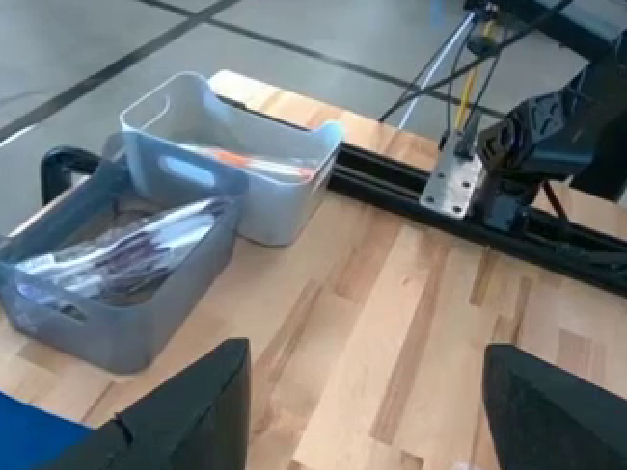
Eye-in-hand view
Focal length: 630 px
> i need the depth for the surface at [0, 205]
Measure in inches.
71.1 inches from the camera.
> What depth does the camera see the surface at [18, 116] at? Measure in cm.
It's about 215.8 centimetres away.
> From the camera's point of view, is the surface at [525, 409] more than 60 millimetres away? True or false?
True
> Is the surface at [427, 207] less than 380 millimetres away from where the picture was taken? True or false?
False
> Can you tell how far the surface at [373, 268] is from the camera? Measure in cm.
60.3 centimetres from the camera.
